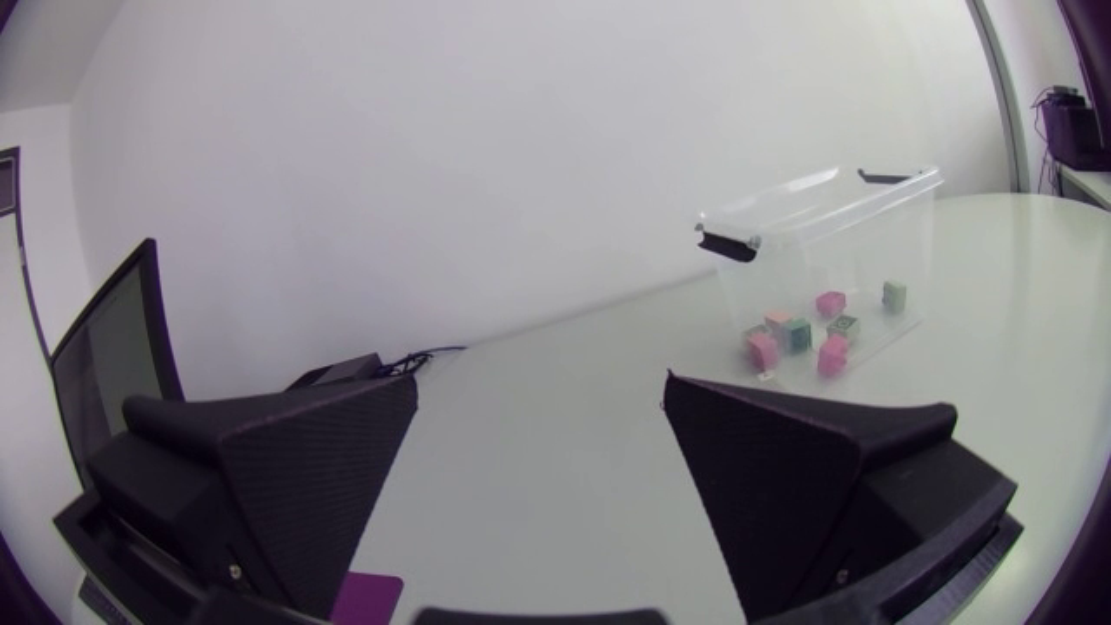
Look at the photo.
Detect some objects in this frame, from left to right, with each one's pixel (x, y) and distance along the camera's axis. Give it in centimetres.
1. black electronic device: [361, 368], 72.9 cm
2. pink block: [762, 348], 37.6 cm
3. green block: [797, 330], 34.4 cm
4. pink block: [832, 360], 32.6 cm

